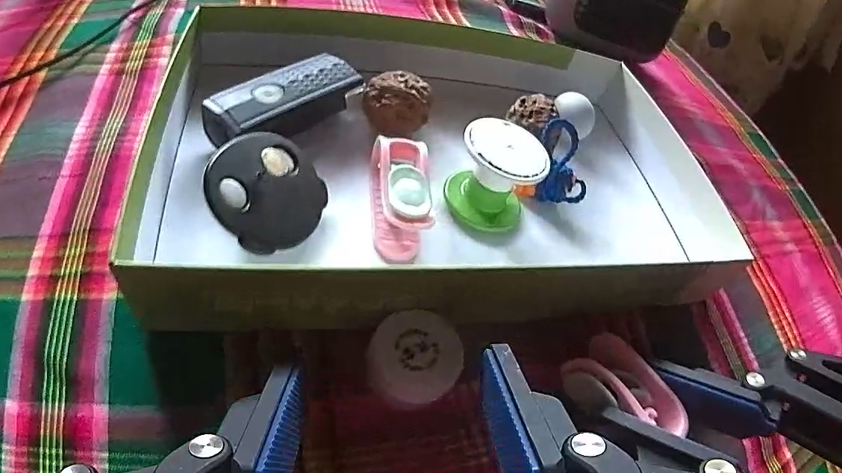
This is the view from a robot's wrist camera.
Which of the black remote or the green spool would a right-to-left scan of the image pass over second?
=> the black remote
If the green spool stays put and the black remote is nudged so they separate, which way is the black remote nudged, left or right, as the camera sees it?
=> left
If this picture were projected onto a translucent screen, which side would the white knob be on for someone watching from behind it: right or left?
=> left
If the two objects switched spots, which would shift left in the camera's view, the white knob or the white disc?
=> the white knob
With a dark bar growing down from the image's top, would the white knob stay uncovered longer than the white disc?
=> no
